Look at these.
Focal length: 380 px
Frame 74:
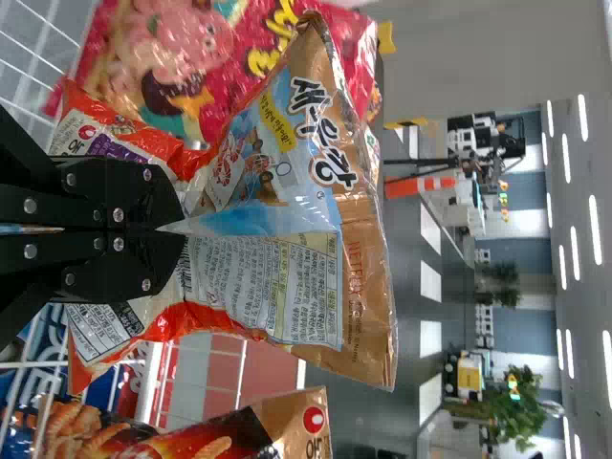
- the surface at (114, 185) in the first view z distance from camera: 13.3 centimetres
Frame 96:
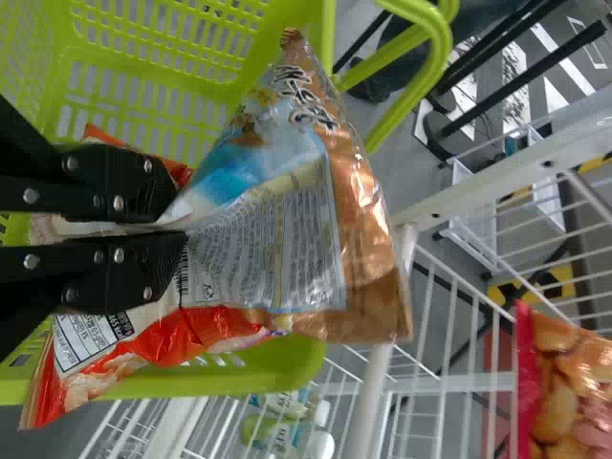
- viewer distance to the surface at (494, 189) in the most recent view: 22.1 centimetres
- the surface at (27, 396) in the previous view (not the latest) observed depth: 25.7 centimetres
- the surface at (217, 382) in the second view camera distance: 22.2 centimetres
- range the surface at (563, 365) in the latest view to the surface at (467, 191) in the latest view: 14.3 centimetres
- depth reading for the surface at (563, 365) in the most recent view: 25.6 centimetres
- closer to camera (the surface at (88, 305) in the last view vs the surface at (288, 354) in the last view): The surface at (88, 305) in the last view
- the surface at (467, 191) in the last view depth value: 23.1 centimetres
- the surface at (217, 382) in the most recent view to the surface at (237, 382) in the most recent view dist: 1.2 centimetres
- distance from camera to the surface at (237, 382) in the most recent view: 22.7 centimetres
